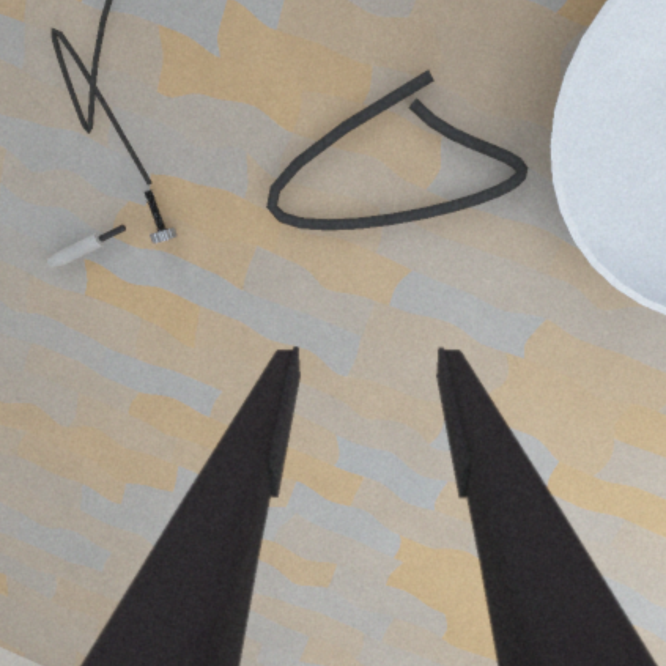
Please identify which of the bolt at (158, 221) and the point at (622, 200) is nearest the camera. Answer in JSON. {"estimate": "point at (622, 200)"}
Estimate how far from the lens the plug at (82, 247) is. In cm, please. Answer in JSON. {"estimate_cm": 34.0}
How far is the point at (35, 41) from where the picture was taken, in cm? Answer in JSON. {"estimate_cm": 31.1}
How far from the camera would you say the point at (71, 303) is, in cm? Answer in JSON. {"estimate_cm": 36.5}
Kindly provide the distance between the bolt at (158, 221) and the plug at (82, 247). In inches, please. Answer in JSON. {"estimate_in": 2.1}
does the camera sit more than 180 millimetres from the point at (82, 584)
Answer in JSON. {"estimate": true}
